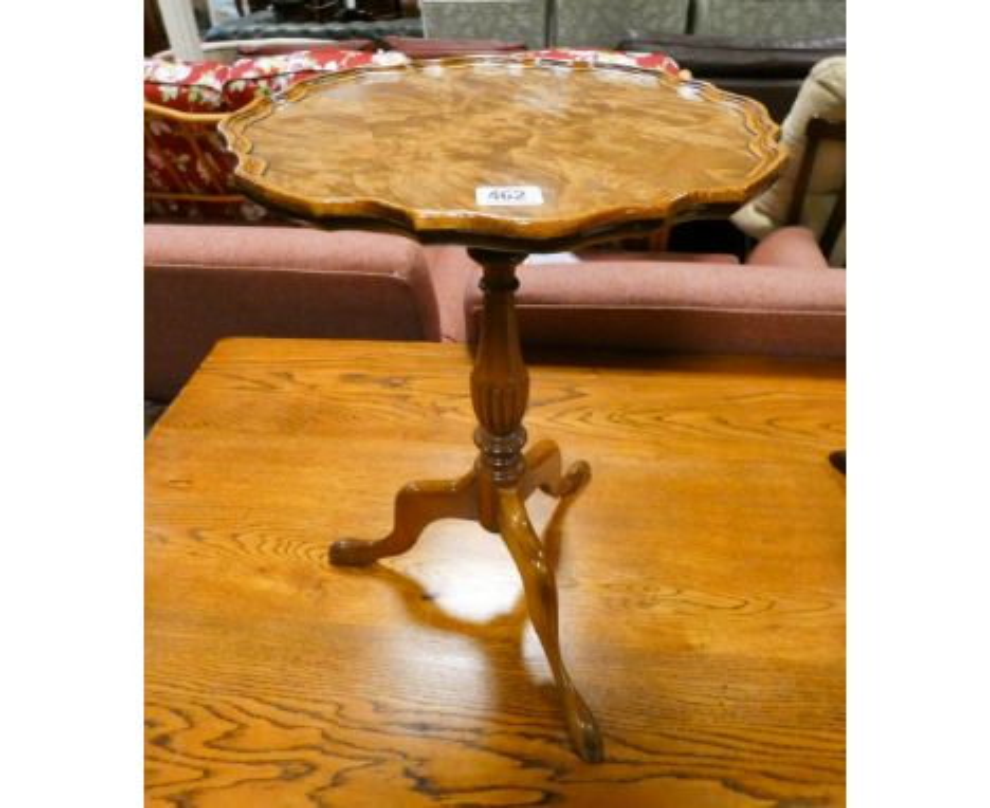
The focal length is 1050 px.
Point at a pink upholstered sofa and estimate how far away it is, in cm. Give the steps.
Pixel: (417, 273)
Edge pixels: (144, 229), (842, 324)
Apparent size = sqrt((842 - 144)**2 + (324 - 229)**2) = 704 px
Actual size ~ 110.0 cm
Depth = focal length * actual size / apparent size = 1050 * 110.0 / 704 = 164.1 cm
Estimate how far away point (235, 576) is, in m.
1.43
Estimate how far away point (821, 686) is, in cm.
128.1
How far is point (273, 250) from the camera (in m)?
1.62
